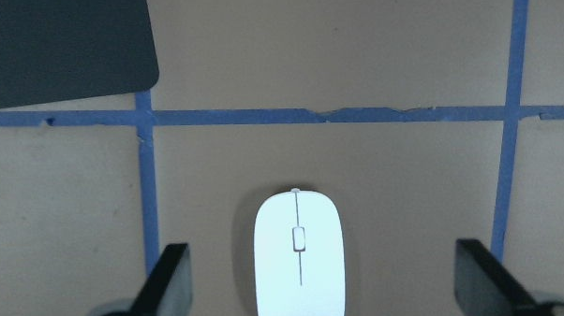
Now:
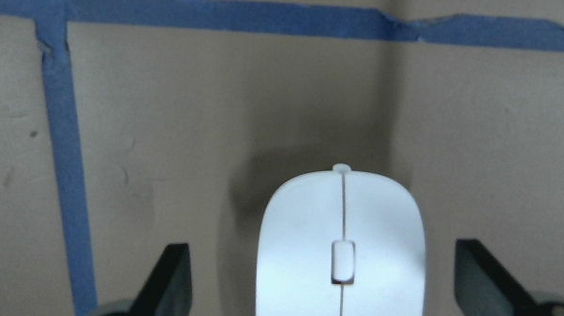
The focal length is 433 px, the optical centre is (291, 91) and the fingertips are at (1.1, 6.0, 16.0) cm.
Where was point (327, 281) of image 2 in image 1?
[291, 250]
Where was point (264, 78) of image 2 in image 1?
[252, 146]
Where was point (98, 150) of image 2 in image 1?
[166, 192]
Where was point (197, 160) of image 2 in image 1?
[219, 193]
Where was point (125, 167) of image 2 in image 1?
[179, 201]
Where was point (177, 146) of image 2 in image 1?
[209, 186]
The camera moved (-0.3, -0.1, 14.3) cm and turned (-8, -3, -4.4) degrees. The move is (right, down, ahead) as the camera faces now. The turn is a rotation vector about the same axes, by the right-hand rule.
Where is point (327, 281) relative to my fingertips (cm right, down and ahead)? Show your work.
In image 1: (291, 250)
Lens distortion: small
Without the rotation = (291, 250) rotated by (8, 3, 4.4) degrees = (304, 185)
Parallax in y = 185 - 281 = -96 px
Pixels from centre = 185 - 91 = 94 px
Depth = (focal length × move down - pixels from centre × move ahead) / parallax = (433 × (-0.1) - 94 × 14.3) / (-96) = (-43.3 - 1344.2) / (-96) = -1387.5 / (-96) = 14.5 cm
Right of the camera = (x - centre x) × depth / focal length = (327 - 291) × 14.5 / 433 = 1.2 cm
Down from the camera = (y - centre y) × depth / focal length = (281 - 91) × 14.5 / 433 = 6.4 cm
From the fingertips = (right, down, depth) - fingertips = (1.2, 6.4, 14.5) - (1.1, 6.0, 16.0) = (0.1, 0.4, -1.5) cm
Between the fingers? yes
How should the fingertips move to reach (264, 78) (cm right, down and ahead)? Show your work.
In image 1: (252, 146)
Lens distortion: small
Without the rotation = (252, 146) rotated by (8, 3, 4.4) degrees = (273, 83)
Parallax in x = 273 - 264 = 9 px, too small to triangulate
Estimated depth ≈ 14.2 cm
Right of the camera = (x - centre x) × depth / focal length = (264 - 291) × 14.2 / 433 = -0.9 cm
Down from the camera = (y - centre y) × depth / focal length = (78 - 91) × 14.2 / 433 = -0.4 cm
From the fingertips = (right, down, depth) - fingertips = (-0.9, -0.4, 14.2) - (1.1, 6.0, 16.0) = (-2.0, -6.4, -1.8) cm
Between the fingers? no
